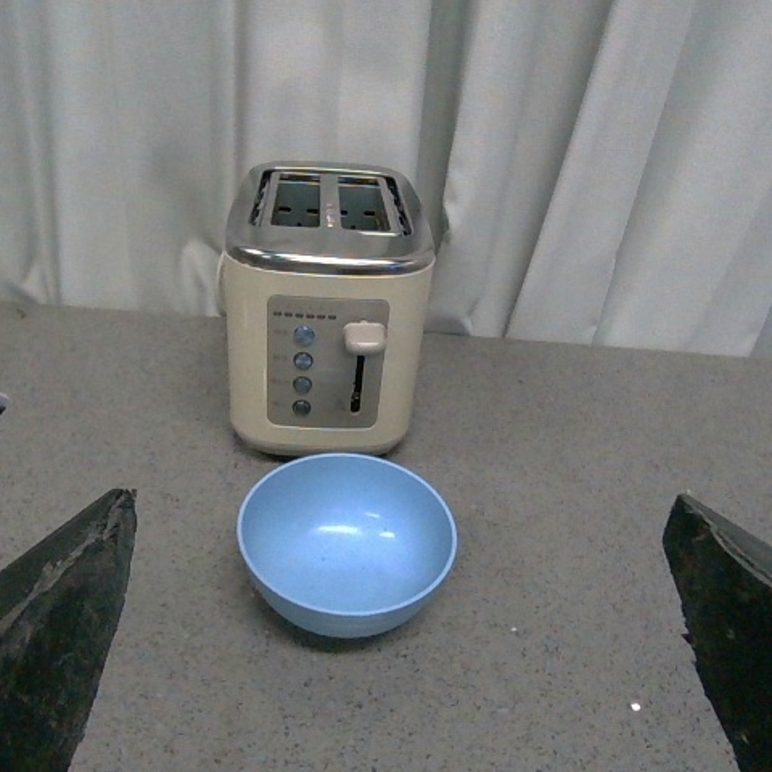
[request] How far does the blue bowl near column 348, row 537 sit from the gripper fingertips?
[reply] Close to 0.357 m.
